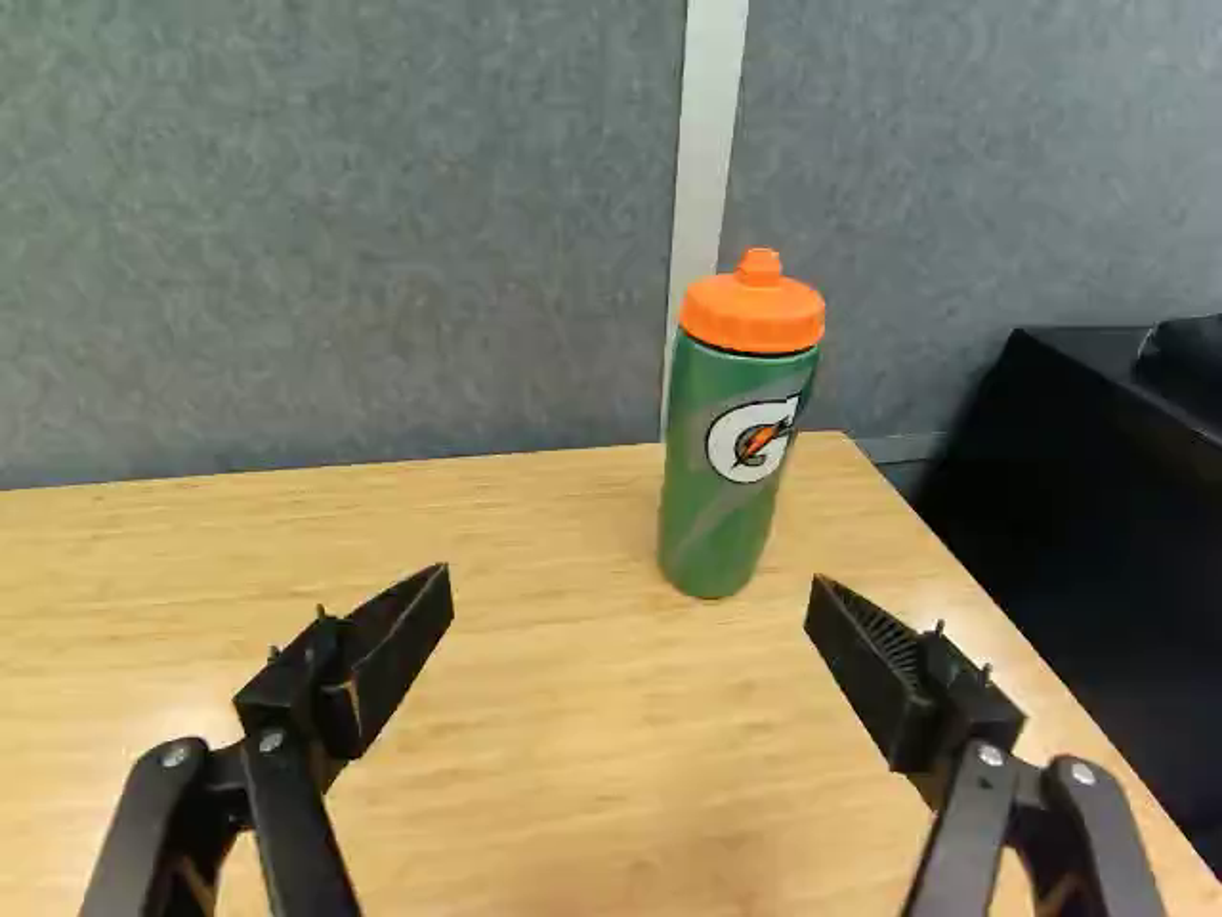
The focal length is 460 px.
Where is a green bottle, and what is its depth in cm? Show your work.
Pixel: (724, 469)
Edges: (669, 411), (795, 434)
Apparent span = √((795 − 669)² + (434 − 411)²) = 128 px
Actual span ≈ 6.7 cm
Depth = focal length × actual span ÷ apparent span = 460 × 6.7 ÷ 128 = 24.1 cm
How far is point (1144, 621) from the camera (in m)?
0.36
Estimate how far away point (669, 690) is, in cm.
27.1
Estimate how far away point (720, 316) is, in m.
0.20
